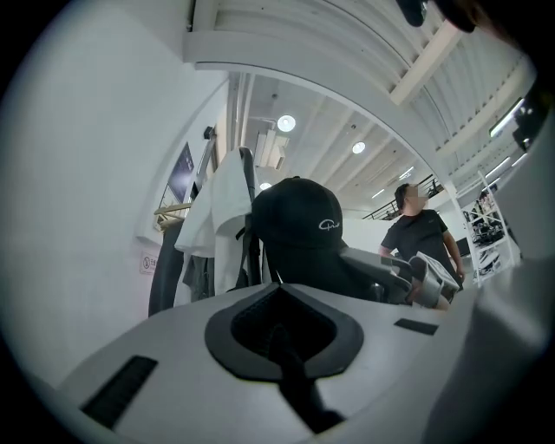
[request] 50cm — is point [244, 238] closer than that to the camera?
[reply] yes
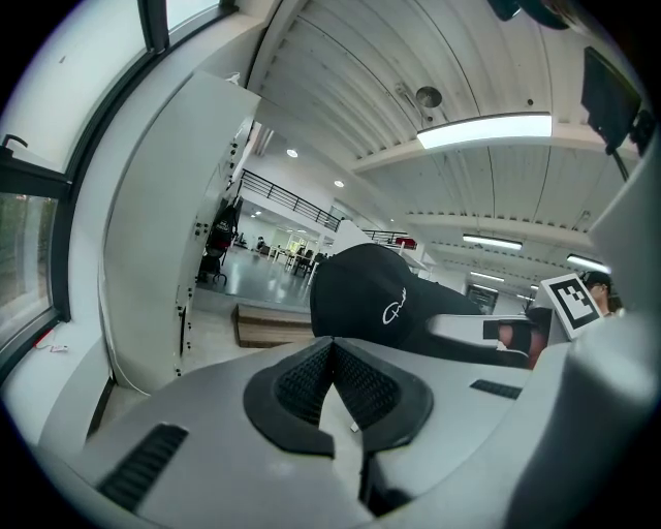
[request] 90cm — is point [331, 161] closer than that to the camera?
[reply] no
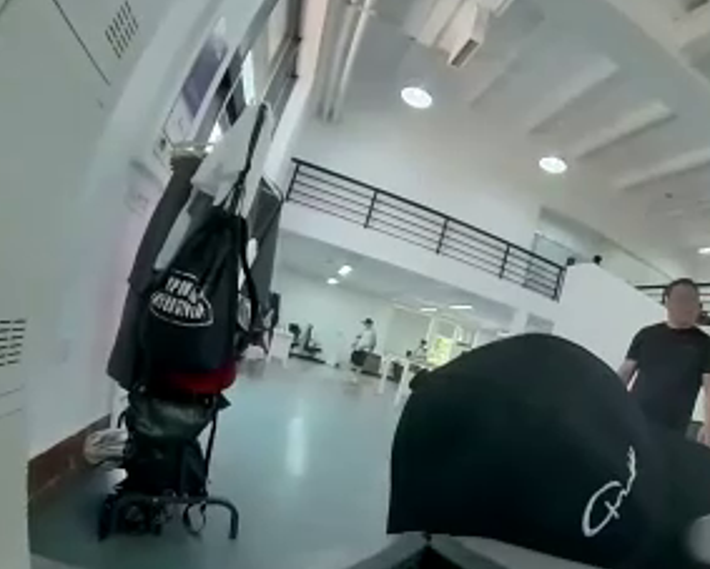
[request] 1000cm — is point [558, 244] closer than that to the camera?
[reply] yes
